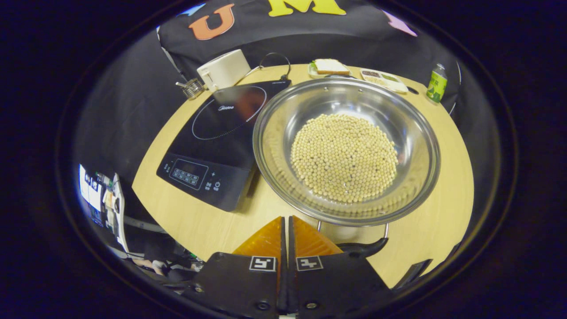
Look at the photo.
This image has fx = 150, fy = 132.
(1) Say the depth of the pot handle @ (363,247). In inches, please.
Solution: 4 in
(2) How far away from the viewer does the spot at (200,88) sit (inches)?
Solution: 20 in
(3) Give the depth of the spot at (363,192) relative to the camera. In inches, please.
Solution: 7 in
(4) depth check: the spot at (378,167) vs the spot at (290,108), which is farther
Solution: The spot at (290,108)
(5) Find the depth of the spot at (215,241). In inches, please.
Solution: 8 in
